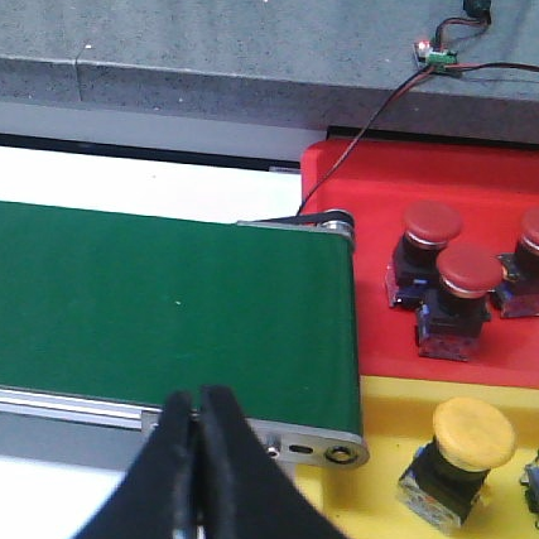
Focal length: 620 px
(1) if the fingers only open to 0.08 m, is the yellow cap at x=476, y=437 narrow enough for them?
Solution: Yep.
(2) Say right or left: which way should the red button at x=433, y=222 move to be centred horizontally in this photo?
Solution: Left.
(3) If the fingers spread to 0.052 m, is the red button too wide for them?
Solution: Nope.
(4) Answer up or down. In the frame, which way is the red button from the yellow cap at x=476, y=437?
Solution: Up.
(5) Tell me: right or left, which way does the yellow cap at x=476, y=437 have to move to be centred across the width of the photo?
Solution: Left.
